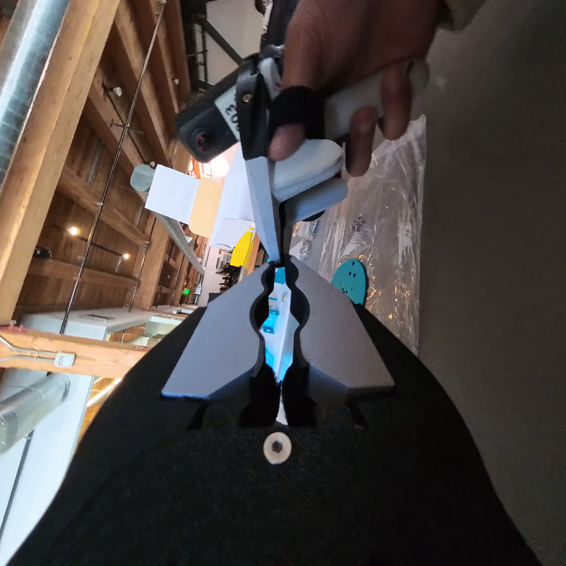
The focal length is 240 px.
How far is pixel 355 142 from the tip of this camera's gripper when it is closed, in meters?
0.101

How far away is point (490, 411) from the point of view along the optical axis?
10.8cm

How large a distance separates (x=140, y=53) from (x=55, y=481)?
7136 mm

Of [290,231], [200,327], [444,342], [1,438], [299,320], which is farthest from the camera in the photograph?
[1,438]

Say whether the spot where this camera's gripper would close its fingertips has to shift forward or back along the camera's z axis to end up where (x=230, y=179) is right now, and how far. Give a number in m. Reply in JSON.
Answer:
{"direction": "forward", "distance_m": 0.844}

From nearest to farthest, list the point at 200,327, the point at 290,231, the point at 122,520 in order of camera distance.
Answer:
the point at 122,520
the point at 200,327
the point at 290,231

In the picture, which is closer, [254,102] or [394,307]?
[254,102]

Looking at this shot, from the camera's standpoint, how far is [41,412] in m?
2.605

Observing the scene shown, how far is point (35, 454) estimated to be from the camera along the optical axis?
315.8 centimetres

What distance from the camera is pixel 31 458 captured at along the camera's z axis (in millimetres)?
3140

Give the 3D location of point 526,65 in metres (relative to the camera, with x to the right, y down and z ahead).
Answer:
(0.131, -0.118, 0.128)

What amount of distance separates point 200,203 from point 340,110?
1.344 m

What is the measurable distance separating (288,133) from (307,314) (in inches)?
4.43

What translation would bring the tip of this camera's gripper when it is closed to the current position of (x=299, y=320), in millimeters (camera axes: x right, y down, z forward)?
(8, 31, -45)

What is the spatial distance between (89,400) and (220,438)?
193.85 inches

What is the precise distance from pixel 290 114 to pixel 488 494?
0.563 ft

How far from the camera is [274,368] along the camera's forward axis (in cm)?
44.0

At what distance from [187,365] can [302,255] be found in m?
0.371

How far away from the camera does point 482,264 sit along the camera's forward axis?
0.126m

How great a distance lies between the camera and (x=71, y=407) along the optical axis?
332.0cm

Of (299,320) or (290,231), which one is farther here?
(290,231)

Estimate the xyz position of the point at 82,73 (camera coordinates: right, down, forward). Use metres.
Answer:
(-2.201, -2.291, 2.602)

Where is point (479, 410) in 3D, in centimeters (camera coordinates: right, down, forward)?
(9.3, 6.1, 11.3)

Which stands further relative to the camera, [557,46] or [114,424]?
[557,46]

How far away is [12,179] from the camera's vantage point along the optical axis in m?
2.253

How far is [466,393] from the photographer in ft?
0.394

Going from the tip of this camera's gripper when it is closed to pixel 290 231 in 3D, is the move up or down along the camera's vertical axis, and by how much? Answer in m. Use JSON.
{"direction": "up", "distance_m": 0.024}
